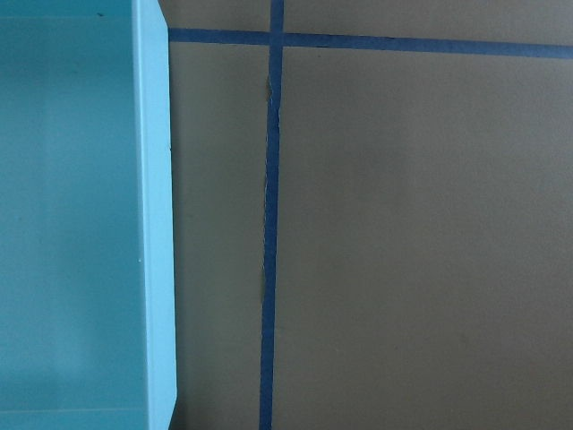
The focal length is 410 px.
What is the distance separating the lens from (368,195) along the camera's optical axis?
0.335m

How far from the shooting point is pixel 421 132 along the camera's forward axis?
1.096ft

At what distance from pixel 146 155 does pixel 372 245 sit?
194 millimetres

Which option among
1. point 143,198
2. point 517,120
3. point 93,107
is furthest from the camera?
point 517,120

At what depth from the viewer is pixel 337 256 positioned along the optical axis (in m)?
0.336

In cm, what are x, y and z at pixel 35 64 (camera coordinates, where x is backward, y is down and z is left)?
(-31.3, -11.3, 19.1)

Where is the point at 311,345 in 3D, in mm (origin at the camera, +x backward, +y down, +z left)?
(-338, 108, -19)

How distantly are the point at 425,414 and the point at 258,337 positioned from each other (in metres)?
0.156

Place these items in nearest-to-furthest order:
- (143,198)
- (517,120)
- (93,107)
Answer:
(143,198) → (93,107) → (517,120)

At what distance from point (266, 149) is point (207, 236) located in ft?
0.276

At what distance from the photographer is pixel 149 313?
22.7cm

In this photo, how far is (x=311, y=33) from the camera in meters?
0.325

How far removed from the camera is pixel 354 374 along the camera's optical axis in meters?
0.342

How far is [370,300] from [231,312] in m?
0.113

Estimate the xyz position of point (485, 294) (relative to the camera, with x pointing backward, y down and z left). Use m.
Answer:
(-0.344, 0.067, -0.165)

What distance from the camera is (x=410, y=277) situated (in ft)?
1.116

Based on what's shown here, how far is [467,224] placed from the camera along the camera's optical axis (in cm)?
34.0

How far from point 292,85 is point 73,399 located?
304mm

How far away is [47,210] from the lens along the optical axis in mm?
319

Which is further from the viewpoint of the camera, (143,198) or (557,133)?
(557,133)

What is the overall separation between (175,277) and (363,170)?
173 mm

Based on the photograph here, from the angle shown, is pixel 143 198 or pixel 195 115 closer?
pixel 143 198
